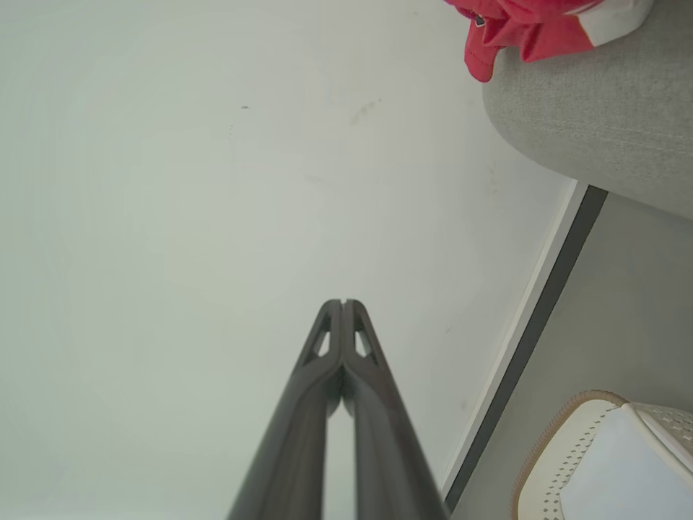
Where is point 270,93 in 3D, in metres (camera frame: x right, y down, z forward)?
(-0.105, -0.225, 0.493)

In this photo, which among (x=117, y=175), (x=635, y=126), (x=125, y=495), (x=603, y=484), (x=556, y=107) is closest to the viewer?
(x=635, y=126)

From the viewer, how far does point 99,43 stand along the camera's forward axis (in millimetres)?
457

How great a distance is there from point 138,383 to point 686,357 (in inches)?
34.76

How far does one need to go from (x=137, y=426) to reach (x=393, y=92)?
0.792 metres

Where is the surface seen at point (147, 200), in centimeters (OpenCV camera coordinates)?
(-30.2, -9.0, 53.4)

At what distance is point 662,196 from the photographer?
21.7 cm

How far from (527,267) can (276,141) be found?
0.472 m

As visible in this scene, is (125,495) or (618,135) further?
(125,495)

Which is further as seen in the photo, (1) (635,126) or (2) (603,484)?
(2) (603,484)

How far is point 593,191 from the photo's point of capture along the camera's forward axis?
57.1cm

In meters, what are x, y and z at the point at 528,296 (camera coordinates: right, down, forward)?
(0.333, 0.067, 0.642)

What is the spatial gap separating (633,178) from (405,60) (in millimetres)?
355

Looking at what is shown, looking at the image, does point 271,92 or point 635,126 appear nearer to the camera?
point 635,126

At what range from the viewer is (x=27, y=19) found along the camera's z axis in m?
0.438

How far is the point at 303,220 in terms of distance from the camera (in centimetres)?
56.2

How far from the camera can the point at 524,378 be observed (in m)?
0.720

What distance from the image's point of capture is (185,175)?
1.722 ft

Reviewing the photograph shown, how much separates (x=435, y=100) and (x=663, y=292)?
0.417m

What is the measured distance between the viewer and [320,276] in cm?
59.9

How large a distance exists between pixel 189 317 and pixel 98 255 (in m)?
0.171

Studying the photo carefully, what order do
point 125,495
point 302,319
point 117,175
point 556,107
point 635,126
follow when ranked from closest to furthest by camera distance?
point 635,126 < point 556,107 < point 117,175 < point 302,319 < point 125,495

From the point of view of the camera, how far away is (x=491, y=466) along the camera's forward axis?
30.43 inches
